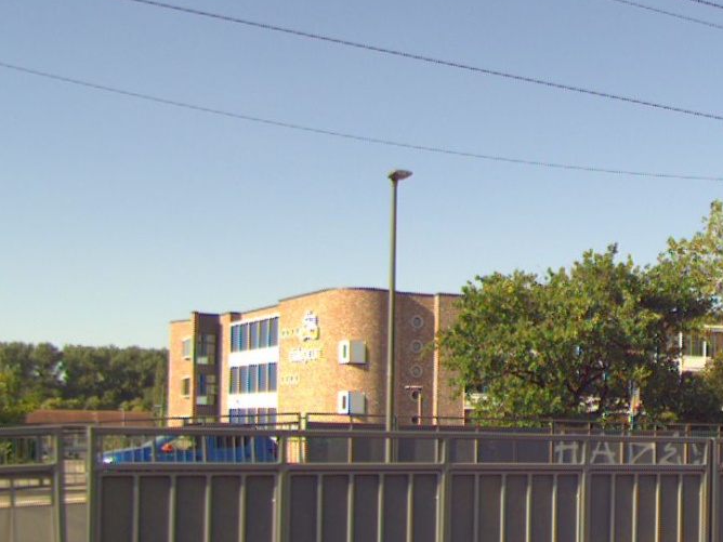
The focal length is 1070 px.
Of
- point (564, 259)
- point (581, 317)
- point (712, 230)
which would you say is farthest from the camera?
point (712, 230)

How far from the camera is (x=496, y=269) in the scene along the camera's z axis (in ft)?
117

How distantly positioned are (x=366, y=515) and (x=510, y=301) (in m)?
32.4

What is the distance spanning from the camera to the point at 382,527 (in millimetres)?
4423

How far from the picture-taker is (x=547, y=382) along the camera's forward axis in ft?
120

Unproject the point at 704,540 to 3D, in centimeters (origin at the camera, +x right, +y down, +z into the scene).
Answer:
(167, 126, 495)

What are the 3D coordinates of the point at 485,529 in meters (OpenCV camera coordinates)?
(0.54, 1.09, 4.63)

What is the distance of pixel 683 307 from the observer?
37226mm

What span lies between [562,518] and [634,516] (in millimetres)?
423

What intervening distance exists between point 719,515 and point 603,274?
104 ft

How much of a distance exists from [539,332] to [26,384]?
56.7 feet

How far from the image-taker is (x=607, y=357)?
119 feet

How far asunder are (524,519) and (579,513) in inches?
11.5

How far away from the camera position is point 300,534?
431 cm

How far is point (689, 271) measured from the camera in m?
38.5

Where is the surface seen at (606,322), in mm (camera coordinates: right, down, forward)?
(7979, 1511, 34202)

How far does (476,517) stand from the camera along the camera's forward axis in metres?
4.56

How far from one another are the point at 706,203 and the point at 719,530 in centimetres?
3759

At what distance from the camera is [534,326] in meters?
32.8

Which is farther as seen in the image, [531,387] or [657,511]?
[531,387]

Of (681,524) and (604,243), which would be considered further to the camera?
(604,243)

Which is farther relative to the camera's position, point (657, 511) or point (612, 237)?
point (612, 237)

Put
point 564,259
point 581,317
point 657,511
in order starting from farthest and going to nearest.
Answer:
point 564,259 > point 581,317 > point 657,511
